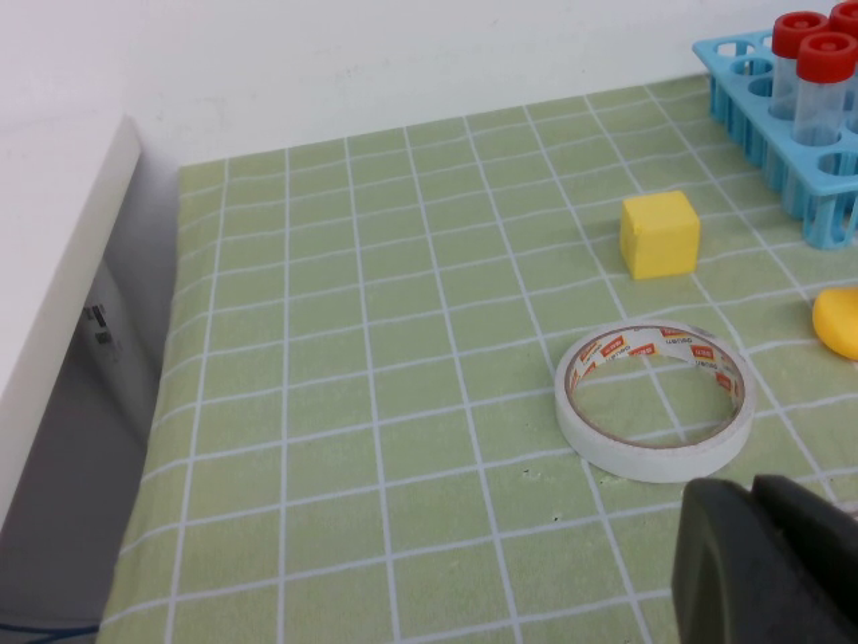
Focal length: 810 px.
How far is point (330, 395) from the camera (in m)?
0.455
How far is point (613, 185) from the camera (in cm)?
58.1
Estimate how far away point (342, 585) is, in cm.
36.2
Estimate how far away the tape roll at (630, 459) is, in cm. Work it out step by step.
Physical size ≈ 9.3 cm
Edges: (555, 401), (755, 401)
Size in pixels = 755 - 555 = 200 px
Depth = focal length · physical size / size in pixels = 810 · 9.3 / 200 = 37.7 cm
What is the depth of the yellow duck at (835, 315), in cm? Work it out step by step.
Physical size ≈ 3.3 cm
Edges: (835, 289), (835, 350)
Size in pixels = 350 - 289 = 61 px
Depth = focal length · physical size / size in pixels = 810 · 3.3 / 61 = 43.8 cm
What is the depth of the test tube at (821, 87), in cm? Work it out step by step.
Physical size ≈ 6.4 cm
Edges: (810, 145), (832, 32)
Size in pixels = √((832 - 810)² + (145 - 32)²) = 115 px
Depth = focal length · physical size / size in pixels = 810 · 6.4 / 115 = 45.1 cm
